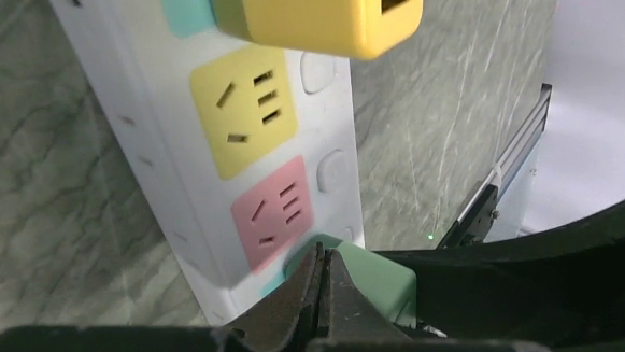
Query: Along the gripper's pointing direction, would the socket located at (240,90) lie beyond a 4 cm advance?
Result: No
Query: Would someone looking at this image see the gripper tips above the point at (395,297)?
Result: Yes
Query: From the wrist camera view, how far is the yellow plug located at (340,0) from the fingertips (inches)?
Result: 3.6 in
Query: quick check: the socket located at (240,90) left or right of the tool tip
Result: Left
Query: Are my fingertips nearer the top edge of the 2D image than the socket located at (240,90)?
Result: No
